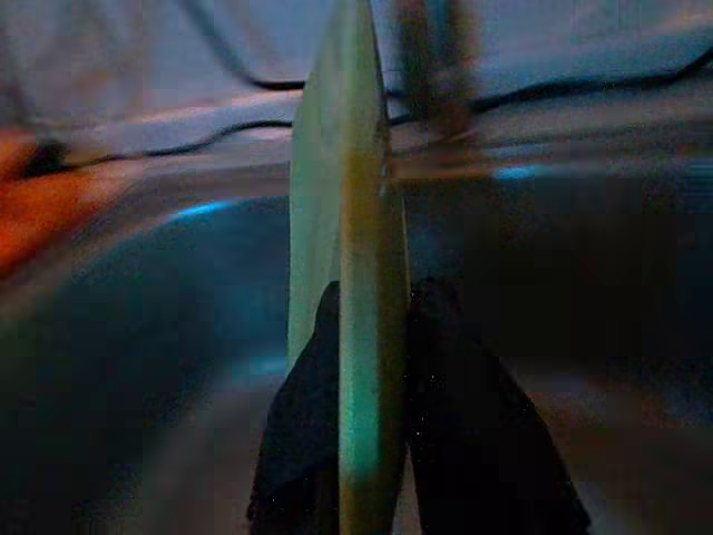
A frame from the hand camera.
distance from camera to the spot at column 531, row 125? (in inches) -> 11.4 inches.
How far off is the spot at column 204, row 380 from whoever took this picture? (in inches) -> 14.2 inches.
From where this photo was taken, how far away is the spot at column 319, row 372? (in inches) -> 2.6 inches.
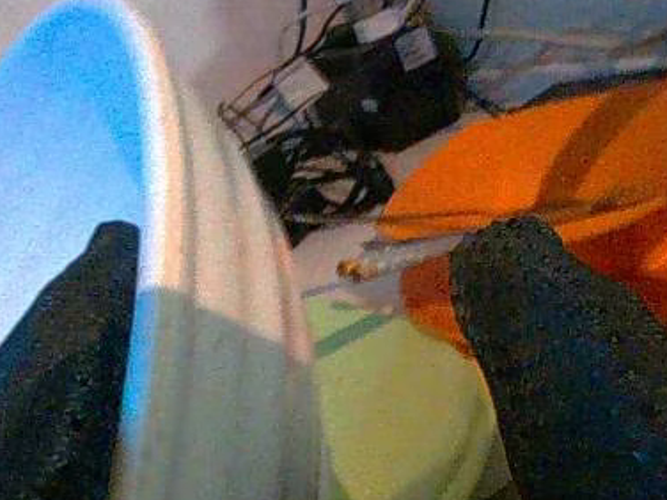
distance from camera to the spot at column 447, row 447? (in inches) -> 11.8 inches.
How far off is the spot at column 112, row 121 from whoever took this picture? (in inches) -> 6.4 inches.
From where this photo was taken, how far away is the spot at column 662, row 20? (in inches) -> 19.3 inches.
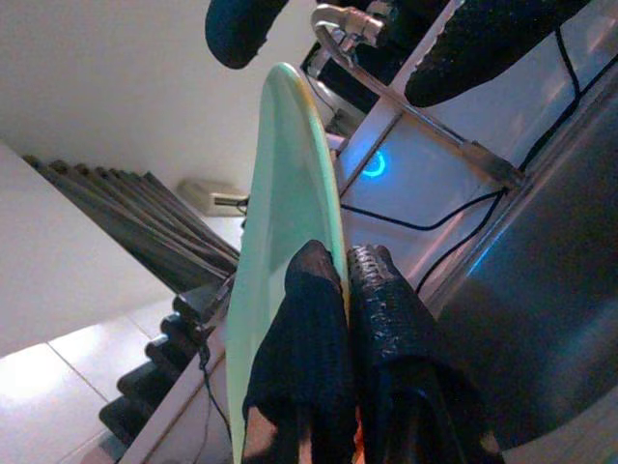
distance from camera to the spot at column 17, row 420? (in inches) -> 30.7 inches.
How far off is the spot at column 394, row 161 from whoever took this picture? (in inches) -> 23.3 inches.
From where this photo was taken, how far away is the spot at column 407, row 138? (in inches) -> 23.0 inches.
